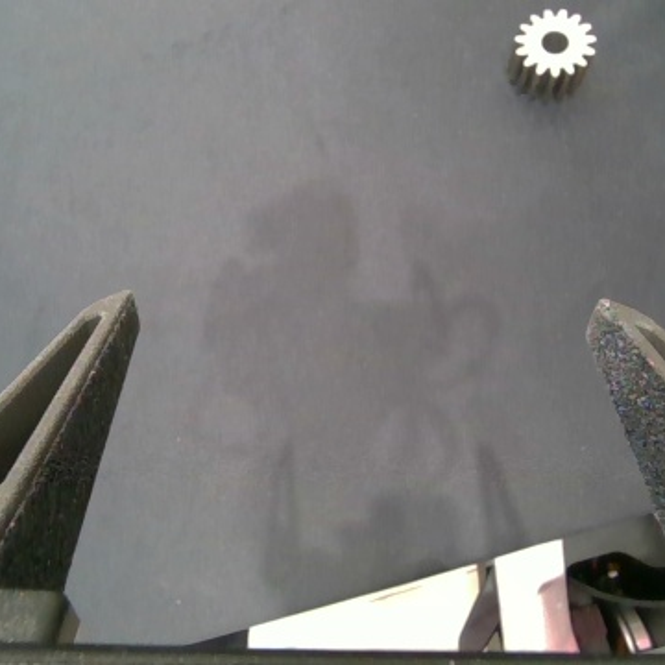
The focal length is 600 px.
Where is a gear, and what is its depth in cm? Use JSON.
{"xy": [555, 39], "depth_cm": 33.2}
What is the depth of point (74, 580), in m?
0.32
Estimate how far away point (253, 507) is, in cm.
31.8
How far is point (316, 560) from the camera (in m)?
0.31
